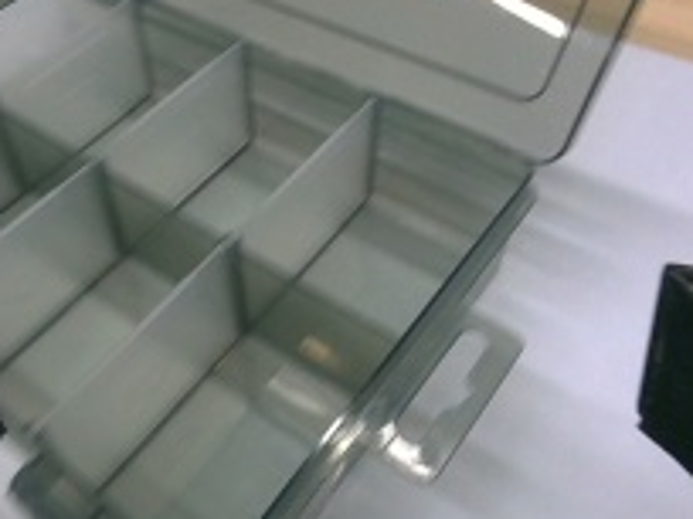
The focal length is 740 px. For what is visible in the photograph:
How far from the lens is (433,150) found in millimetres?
211

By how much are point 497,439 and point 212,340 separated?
0.251 ft

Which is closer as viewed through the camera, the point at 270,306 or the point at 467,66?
the point at 270,306

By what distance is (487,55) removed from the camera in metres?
0.21

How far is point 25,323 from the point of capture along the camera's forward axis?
19.7 cm

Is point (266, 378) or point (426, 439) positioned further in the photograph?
point (266, 378)

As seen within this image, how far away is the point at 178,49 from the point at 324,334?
0.12 meters

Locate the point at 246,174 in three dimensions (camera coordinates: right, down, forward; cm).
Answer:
(-3.4, -2.9, 24.6)

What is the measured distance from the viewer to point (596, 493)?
0.18 m

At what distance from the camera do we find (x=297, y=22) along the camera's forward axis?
0.23 meters

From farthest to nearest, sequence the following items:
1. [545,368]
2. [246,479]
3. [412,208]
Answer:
1. [412,208]
2. [545,368]
3. [246,479]

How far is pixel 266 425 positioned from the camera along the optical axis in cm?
19.0

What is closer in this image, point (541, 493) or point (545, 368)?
point (541, 493)

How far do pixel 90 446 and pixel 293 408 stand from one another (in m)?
0.05

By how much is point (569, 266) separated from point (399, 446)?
0.325 feet

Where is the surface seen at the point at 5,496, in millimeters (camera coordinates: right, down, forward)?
(-85, 60, 176)

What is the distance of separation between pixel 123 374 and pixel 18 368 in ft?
0.18

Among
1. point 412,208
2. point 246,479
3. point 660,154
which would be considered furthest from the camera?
point 660,154

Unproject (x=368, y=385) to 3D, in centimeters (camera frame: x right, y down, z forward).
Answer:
(0.4, 2.6, 15.4)

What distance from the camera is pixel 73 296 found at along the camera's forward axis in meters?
0.21

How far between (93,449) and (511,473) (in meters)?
0.10

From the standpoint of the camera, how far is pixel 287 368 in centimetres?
20.0

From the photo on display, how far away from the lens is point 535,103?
20.3cm
